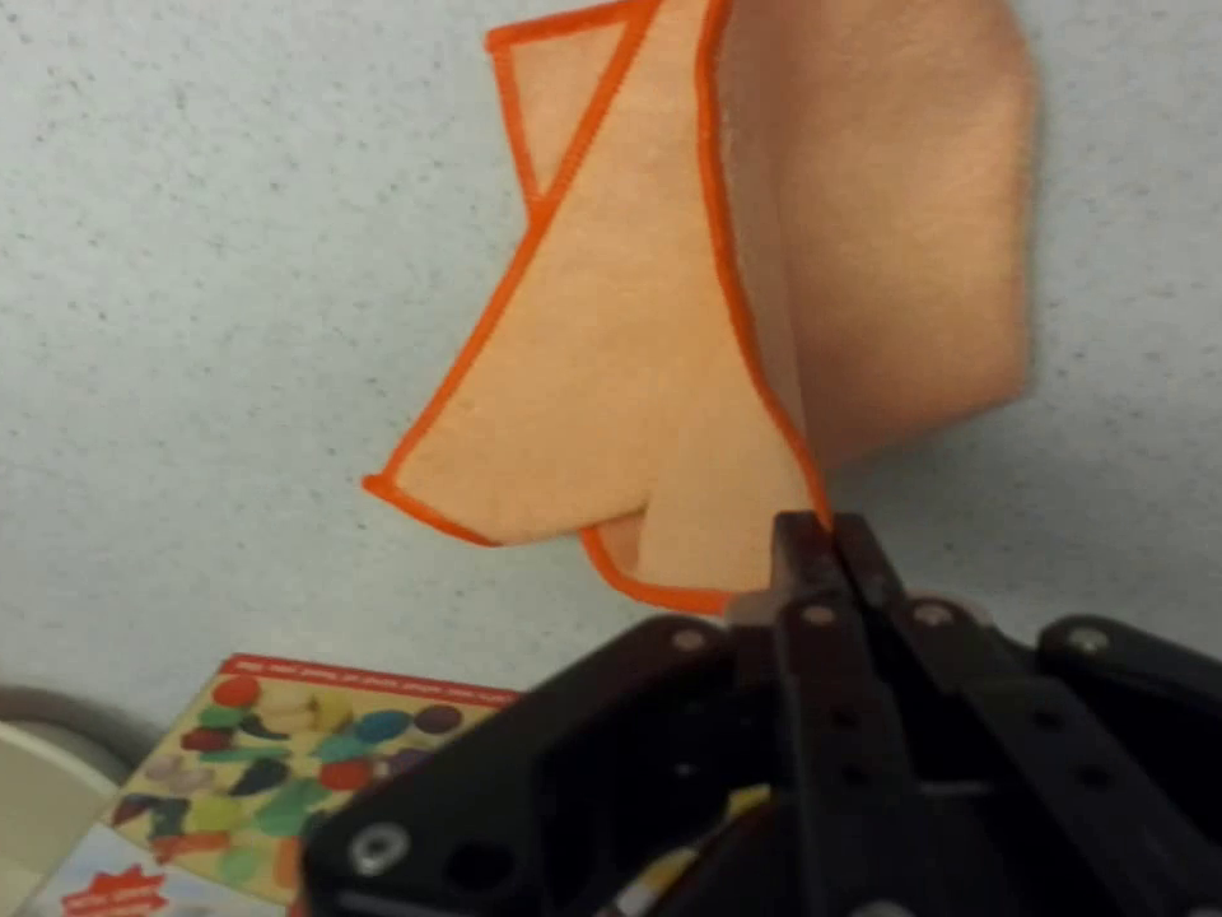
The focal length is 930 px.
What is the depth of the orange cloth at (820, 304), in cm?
26.2
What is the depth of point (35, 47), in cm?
26.2
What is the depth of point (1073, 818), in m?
0.08
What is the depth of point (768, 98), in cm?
24.0
